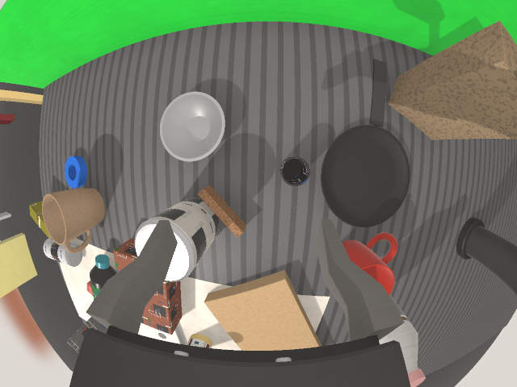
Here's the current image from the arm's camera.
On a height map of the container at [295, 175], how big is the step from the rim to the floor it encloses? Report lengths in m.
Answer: 0.05
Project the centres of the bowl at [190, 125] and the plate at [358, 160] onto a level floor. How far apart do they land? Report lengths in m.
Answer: 0.25
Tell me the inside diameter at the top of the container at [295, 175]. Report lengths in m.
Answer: 0.03
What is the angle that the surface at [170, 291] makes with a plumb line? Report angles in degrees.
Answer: 1
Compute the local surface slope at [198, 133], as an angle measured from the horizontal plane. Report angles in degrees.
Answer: 0
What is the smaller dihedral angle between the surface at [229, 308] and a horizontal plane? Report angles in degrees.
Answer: 0
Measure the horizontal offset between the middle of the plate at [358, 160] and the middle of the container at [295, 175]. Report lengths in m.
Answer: 0.11
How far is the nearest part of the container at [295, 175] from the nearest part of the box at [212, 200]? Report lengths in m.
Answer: 0.08
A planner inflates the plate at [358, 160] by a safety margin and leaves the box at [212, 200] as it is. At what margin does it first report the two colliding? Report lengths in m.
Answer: 0.11
